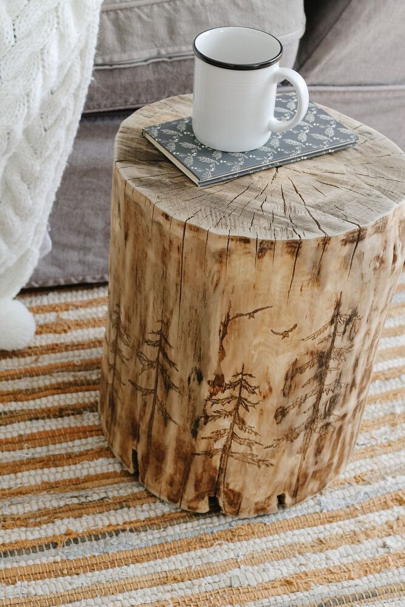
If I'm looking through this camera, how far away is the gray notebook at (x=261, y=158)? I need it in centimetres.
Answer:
~97.9 centimetres
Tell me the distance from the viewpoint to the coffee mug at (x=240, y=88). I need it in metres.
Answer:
~0.941 metres
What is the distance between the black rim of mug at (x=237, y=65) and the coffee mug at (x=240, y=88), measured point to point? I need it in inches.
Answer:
~0.9 inches
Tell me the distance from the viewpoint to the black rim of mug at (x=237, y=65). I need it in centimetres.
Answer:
~92.6 centimetres
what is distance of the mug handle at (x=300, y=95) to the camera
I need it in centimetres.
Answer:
~96.6 centimetres
